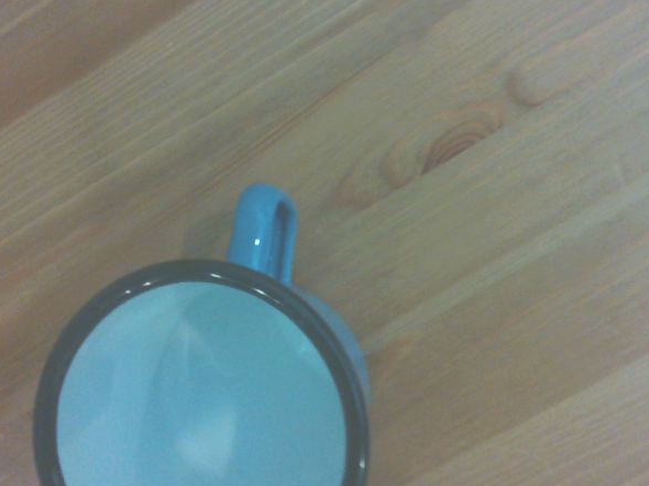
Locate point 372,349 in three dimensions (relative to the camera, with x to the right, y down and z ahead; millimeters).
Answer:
(18, 39, 246)

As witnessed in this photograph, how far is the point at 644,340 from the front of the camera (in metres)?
0.233

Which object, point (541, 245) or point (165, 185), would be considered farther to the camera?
point (165, 185)

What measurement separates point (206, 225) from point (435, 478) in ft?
0.416

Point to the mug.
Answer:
[204,388]

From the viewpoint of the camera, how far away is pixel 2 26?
10.97 inches

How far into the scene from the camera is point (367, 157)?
25.2cm

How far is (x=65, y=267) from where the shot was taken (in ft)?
0.872

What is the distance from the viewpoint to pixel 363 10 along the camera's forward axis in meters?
0.257

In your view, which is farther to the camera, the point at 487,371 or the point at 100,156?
the point at 100,156

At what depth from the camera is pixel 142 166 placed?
265 millimetres

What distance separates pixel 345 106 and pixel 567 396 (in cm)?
13.2

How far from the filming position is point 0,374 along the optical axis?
0.873 feet

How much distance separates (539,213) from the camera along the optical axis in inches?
9.50

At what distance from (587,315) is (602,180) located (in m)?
0.048

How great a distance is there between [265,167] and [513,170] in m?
0.092

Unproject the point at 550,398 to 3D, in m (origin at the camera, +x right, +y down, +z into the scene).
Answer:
(0.079, 0.055, 0.235)
